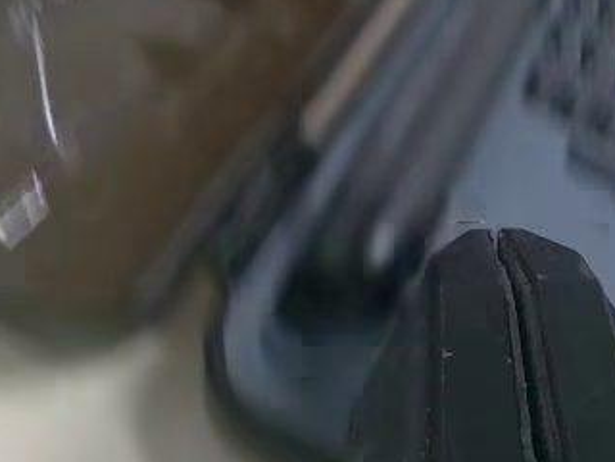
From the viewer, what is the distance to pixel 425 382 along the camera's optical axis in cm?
6.4

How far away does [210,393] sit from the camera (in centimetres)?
10.9

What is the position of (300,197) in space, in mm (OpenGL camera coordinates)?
(-1, 5, -112)

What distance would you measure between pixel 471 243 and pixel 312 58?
73 mm

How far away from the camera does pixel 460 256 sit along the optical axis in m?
0.08

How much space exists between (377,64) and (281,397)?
0.06m

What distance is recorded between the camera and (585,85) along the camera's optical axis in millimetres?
142

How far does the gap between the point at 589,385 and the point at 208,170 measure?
0.08m

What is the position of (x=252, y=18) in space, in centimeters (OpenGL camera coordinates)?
(-1.0, 4.1, -14.8)

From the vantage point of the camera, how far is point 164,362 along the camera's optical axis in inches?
4.42

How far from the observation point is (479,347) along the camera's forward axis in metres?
0.07

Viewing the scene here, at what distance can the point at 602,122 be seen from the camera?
132 millimetres

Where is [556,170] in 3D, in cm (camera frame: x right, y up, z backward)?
(4.2, 1.0, -12.4)

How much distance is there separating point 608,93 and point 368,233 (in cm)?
6.5

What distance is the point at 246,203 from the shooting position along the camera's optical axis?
121 millimetres

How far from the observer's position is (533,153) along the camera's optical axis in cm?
12.5

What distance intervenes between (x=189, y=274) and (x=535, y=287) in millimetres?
62

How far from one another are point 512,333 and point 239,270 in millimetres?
49
